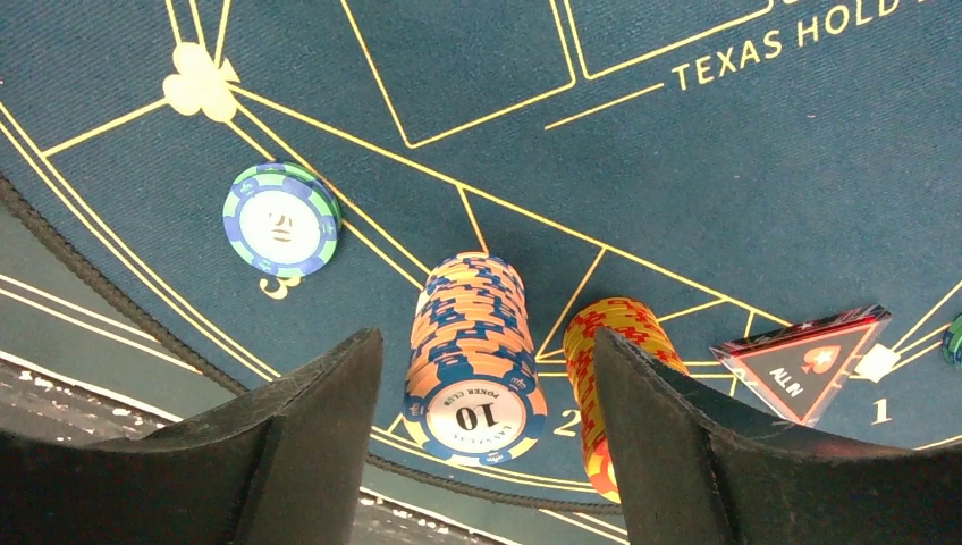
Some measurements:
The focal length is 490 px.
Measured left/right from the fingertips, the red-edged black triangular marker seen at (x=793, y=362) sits 5 in to the right.
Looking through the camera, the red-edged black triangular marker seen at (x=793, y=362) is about 8 in away.
